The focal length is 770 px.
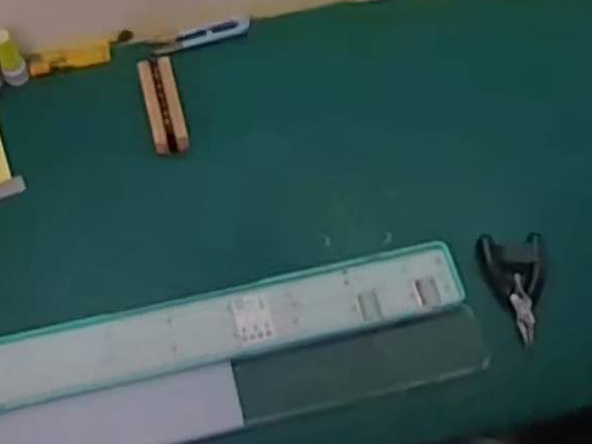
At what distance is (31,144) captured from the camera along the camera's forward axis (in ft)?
2.294

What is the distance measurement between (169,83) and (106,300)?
227mm

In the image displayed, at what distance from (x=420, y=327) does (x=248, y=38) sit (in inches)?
13.27

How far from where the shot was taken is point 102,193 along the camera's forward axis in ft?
2.434

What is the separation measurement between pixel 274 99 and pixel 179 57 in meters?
0.106

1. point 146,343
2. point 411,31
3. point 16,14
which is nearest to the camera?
point 146,343

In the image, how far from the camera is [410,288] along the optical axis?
2.118 ft

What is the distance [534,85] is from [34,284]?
51.0cm

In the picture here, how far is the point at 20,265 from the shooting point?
70.2 centimetres

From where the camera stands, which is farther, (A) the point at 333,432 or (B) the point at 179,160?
(B) the point at 179,160

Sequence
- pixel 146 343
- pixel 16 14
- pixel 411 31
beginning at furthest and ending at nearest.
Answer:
1. pixel 411 31
2. pixel 16 14
3. pixel 146 343

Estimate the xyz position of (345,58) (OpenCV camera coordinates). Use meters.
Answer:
(0.050, -0.166, 0.787)

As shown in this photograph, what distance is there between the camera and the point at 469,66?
0.769m

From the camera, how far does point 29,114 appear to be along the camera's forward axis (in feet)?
2.338

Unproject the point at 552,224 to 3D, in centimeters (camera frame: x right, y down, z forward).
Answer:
(24.4, 0.2, 75.6)

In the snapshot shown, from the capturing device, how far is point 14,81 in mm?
726

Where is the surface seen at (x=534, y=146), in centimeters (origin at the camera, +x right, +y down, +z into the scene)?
(22.8, -7.2, 75.6)

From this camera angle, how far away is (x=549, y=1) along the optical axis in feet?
2.498

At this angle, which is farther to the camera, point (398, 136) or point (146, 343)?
point (398, 136)

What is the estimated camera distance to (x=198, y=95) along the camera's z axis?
77.2cm

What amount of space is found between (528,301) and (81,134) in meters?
0.426

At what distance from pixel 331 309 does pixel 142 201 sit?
244mm

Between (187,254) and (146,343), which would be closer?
(146,343)
